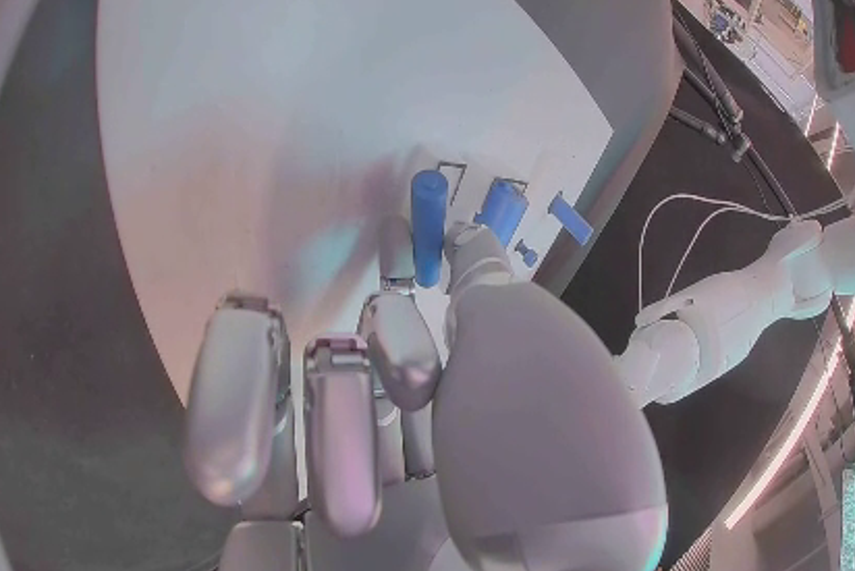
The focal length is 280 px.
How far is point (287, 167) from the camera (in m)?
0.079
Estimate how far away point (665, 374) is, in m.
0.283
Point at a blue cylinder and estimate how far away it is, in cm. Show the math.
Location: (505, 206)
Edge pixels: (483, 202), (520, 221)
Size in the image = √((520 - 483)² + (221 - 202)²) = 42 px
Actual size ≈ 2.3 cm
Distance = focal length · actual size / size in the image = 280 · 2.3 / 42 = 15.3 cm
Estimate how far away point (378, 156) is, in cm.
10.3
